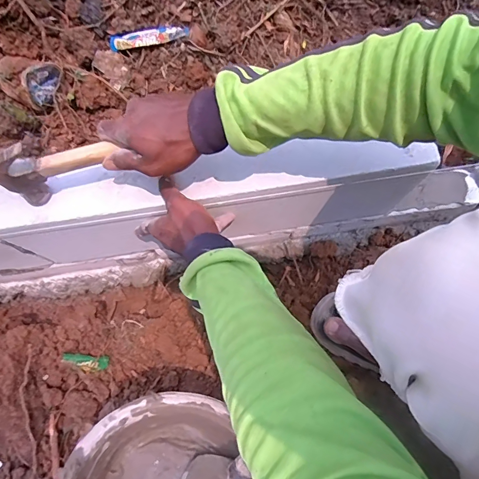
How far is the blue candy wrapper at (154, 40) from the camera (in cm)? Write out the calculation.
Endpoints: (109, 43), (189, 30)
Physical size ≈ 13.9 cm
Size in the image = √((189 - 109)² + (43 - 30)²) = 81 px
Focal length ≈ 370 px
Depth = focal length · physical size / size in the image = 370 · 13.9 / 81 = 63.5 cm
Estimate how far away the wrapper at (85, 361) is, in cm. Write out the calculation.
Endpoints: (62, 360), (108, 364)
Physical size ≈ 7.6 cm
Size in the image = √((108 - 62)² + (364 - 360)²) = 46 px
Depth = focal length · physical size / size in the image = 370 · 7.6 / 46 = 61.1 cm
